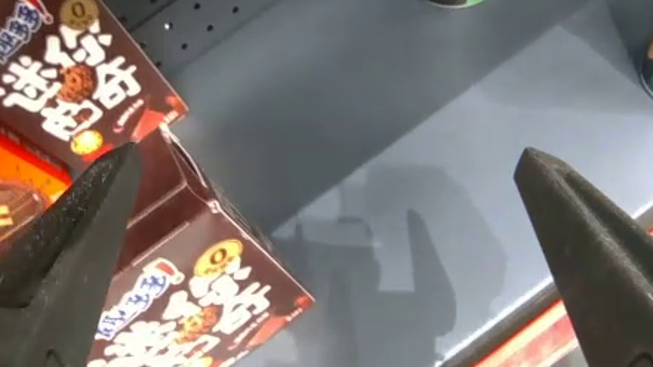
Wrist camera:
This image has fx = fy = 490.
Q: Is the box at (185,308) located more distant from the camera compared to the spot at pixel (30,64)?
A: no
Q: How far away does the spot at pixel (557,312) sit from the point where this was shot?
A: approximately 10.3 inches
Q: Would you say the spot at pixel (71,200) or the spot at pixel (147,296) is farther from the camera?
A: the spot at pixel (147,296)
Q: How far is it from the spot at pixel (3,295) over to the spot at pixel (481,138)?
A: approximately 11.3 inches
